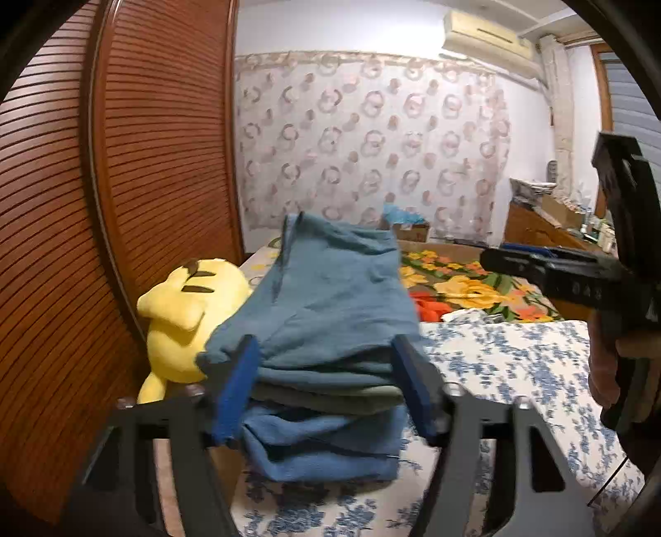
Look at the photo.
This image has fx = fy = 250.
Prompt: From the camera, how far is the spot at (316, 94)? No need to be exact.
Response: Looks like 1608 mm.

Prompt: Please verify whether the lens is less than 960 mm from the brown louvred wardrobe door seen at (123, 165).
Response: Yep.

Prompt: Calculate the distance from the blue garment seen at (326, 442) to the folded teal pants seen at (331, 305). No need to be exact.
Response: Best guess: 109 mm.

Prompt: please estimate depth for the blue garment seen at (326, 442)
No need to be exact.
Response: Maybe 156 mm.

Prompt: Give me the range from the camera to the blue-and-white flowered sheet seen at (517, 363). No need to be exact.
Response: Maybe 301 mm.

Prompt: Estimate the distance from the camera to the folded teal pants seen at (331, 305). No need to be exact.
Response: Maybe 211 mm.

Prompt: More than 820 mm between the camera and the yellow plush toy seen at (185, 314)?
Response: Nope.

